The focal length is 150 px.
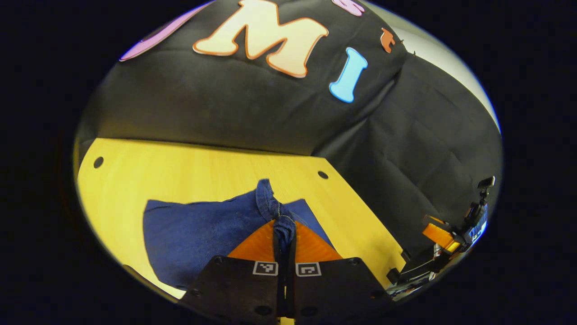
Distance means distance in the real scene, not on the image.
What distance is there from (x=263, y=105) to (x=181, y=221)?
0.40 metres

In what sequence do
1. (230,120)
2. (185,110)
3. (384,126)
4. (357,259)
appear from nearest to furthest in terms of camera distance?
1. (357,259)
2. (185,110)
3. (230,120)
4. (384,126)

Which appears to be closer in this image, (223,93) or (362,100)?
(223,93)

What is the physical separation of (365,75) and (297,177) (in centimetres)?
58.7

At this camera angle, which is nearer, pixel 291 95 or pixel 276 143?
pixel 291 95

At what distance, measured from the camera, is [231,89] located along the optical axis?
31.4cm

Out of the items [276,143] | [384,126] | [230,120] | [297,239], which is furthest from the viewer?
[384,126]

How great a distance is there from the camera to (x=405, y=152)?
23.68 inches

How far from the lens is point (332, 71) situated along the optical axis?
1.292ft

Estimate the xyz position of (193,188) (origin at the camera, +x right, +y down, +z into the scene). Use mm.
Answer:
(-231, 63, 293)

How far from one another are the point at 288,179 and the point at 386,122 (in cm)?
69.0

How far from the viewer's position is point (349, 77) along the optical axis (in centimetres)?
42.9

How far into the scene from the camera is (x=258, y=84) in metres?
0.34

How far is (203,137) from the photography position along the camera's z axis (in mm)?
392

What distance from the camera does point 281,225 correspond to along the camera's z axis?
0.12 meters

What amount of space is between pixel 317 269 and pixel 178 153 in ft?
1.56

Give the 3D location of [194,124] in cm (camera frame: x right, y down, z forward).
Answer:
(-27.2, -13.6, 34.0)

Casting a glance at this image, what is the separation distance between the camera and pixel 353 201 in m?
0.49

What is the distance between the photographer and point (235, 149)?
49.7 centimetres

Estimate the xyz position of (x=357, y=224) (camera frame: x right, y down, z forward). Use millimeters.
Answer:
(223, 216, 393)

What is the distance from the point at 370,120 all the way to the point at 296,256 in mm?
859

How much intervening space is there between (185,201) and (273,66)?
1.462ft

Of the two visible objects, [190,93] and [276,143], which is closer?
[190,93]
